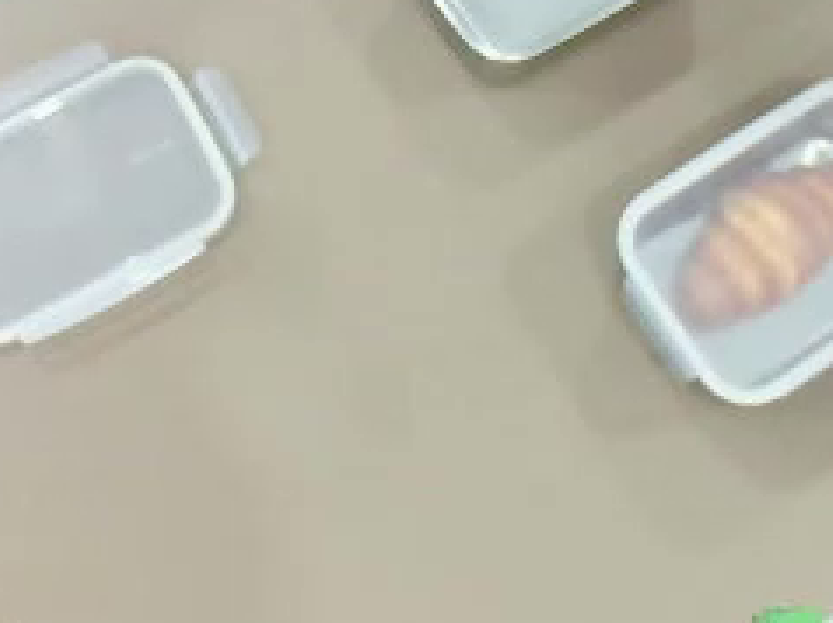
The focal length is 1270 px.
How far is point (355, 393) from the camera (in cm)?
72.1
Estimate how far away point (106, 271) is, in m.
0.727
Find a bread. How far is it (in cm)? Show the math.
Location: (775, 232)
Edge pixels: (727, 193), (811, 277)
Size in the image = sqrt((811 - 727)^2 + (277 - 193)^2) = 119 px
True size ≈ 6.9 cm
Distance = focal length * true size / size in the image = 1270 * 6.9 / 119 = 73.6 cm
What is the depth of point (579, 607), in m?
0.690
